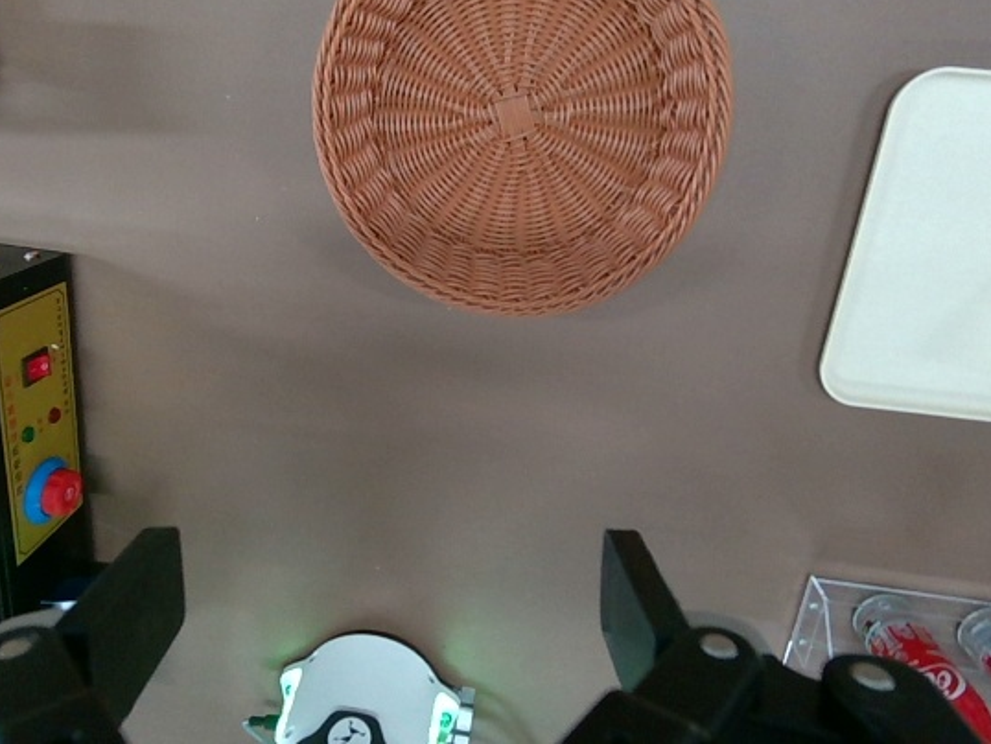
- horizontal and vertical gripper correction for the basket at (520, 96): 67 millimetres right and 149 millimetres up
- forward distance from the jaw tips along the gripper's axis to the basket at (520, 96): 404 millimetres
